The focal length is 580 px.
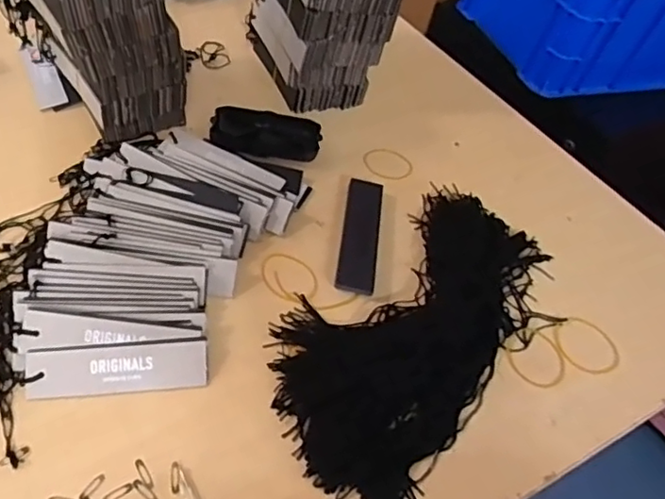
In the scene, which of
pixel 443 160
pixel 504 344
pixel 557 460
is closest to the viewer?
pixel 557 460

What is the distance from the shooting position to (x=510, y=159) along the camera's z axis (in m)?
0.636

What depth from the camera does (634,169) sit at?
1427 millimetres

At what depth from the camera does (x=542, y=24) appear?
89.9cm

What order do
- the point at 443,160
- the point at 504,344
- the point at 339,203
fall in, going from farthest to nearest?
the point at 443,160
the point at 339,203
the point at 504,344

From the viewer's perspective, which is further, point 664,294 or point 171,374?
point 664,294

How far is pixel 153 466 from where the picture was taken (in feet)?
1.275

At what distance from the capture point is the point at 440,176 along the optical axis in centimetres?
61.4

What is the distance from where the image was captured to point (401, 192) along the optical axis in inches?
23.29

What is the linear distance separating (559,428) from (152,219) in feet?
1.126

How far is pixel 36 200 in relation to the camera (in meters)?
0.490

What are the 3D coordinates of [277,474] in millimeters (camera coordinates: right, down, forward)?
(-40, 146, 407)

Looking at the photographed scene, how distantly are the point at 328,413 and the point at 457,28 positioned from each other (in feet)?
2.786

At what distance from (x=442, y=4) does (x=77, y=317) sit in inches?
36.92

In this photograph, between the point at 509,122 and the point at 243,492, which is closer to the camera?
the point at 243,492

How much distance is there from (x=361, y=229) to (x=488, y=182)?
0.513 ft

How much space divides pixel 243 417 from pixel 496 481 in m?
0.174

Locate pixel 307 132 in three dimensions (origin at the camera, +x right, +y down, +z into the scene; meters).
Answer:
(-0.027, -0.121, 0.587)

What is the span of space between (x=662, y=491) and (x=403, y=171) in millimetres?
923

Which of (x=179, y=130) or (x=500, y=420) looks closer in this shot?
(x=500, y=420)

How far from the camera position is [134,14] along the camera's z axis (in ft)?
1.422

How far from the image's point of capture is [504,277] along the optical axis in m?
0.544

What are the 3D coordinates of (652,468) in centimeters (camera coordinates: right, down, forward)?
(56.0, 38.2, 122.6)
